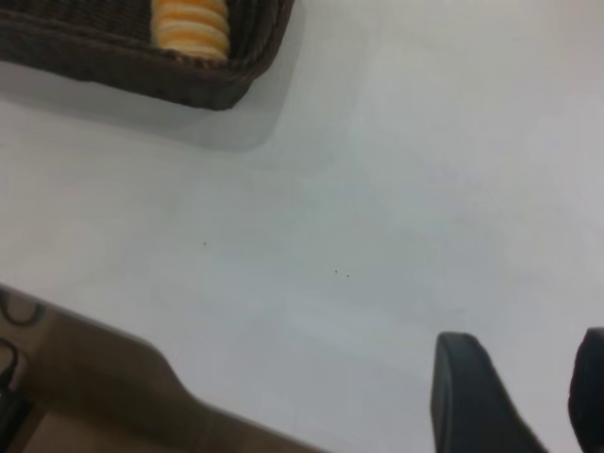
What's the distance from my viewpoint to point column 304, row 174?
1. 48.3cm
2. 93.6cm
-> 1.
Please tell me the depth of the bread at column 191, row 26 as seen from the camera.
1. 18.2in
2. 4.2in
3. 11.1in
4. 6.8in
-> 1.
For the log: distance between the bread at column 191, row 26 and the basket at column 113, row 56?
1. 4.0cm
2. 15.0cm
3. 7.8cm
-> 3.
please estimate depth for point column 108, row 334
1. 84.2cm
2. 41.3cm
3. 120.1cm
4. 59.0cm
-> 2.
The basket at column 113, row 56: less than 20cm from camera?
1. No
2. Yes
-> 1.
